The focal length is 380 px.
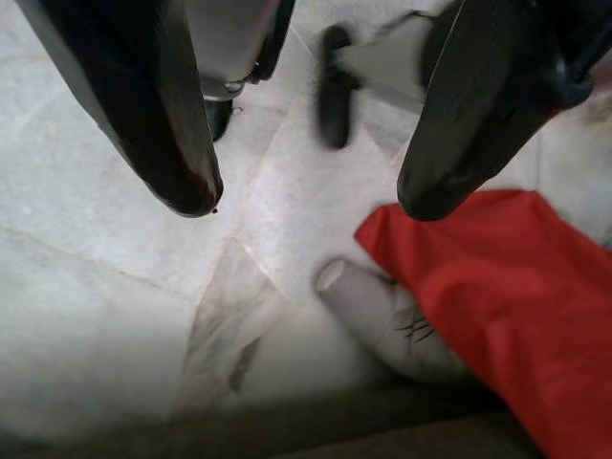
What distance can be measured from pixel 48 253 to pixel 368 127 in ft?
1.714

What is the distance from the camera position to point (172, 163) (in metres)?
0.068

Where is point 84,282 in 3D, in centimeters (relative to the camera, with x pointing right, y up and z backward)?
(-32.4, -7.7, -53.9)

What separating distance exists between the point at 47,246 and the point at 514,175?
0.836 meters

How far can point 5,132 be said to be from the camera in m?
0.493

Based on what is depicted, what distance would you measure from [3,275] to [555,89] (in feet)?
2.115

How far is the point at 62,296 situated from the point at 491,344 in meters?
0.569

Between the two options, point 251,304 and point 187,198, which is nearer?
point 187,198

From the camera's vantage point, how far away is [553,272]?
450 mm

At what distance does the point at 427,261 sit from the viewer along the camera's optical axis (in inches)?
21.02

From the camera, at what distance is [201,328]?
597 mm

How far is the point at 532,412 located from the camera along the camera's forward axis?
36.8cm

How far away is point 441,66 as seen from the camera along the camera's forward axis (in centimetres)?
8.1

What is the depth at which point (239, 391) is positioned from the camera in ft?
2.059

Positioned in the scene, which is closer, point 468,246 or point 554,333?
point 554,333

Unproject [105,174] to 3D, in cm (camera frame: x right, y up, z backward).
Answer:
(-29.1, 7.8, -53.4)

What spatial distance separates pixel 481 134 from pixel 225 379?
63.4 cm

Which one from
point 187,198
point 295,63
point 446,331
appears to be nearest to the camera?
point 187,198

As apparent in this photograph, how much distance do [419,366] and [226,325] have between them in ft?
1.007

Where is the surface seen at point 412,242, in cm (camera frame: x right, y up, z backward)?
(15.6, -2.0, -57.3)

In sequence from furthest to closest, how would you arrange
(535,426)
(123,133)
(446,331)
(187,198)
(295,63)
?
(295,63), (446,331), (535,426), (187,198), (123,133)

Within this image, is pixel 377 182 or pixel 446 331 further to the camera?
pixel 377 182

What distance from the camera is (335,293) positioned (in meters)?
0.598
